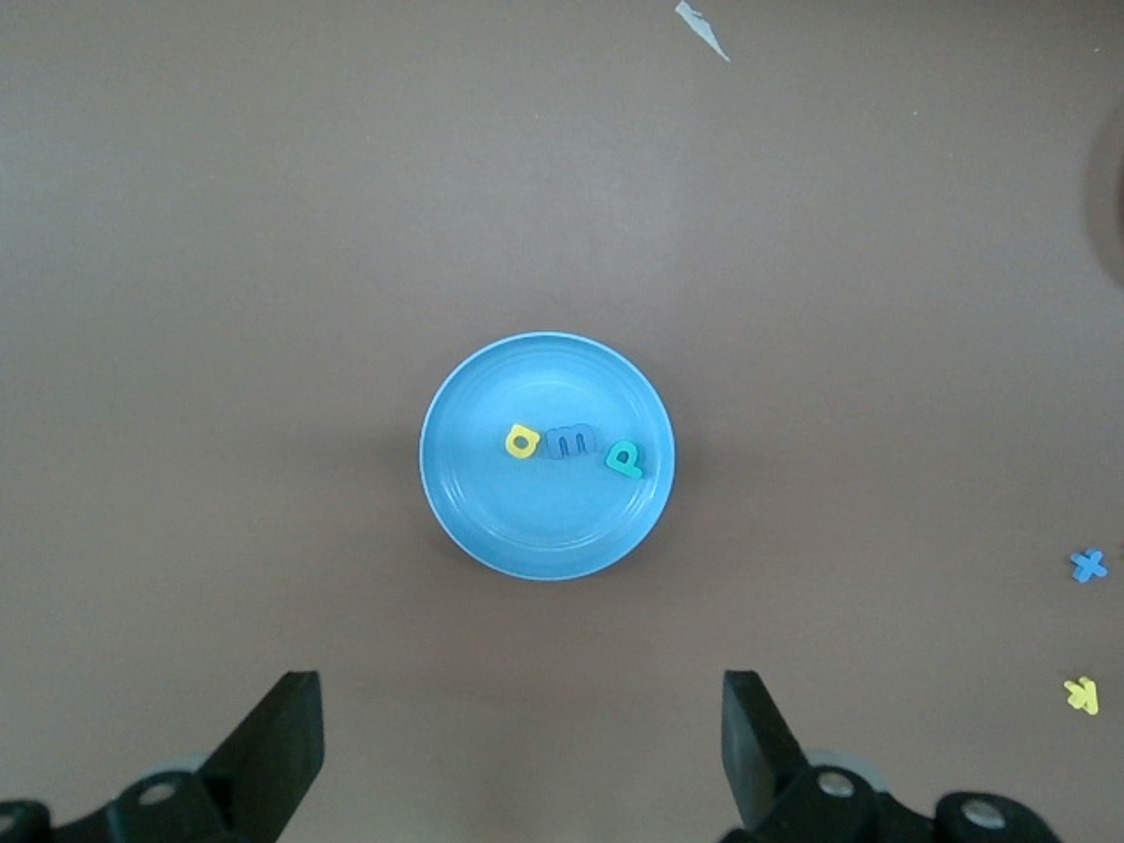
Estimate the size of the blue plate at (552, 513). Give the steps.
Actual span ≈ 19.6 cm
Edge pixels: (420, 456), (673, 456)
Span in pixels = 673 - 420 = 253 px
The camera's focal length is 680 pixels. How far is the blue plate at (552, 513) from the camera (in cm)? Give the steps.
Depth = focal length · actual span / span in pixels = 680 · 19.6 / 253 = 52.7 cm
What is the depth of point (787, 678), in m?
0.586
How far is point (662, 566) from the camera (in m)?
0.568
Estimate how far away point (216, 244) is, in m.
0.519
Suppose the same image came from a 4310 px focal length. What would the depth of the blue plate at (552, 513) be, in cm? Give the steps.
Depth = focal length · actual span / span in pixels = 4310 · 19.6 / 253 = 333.9 cm
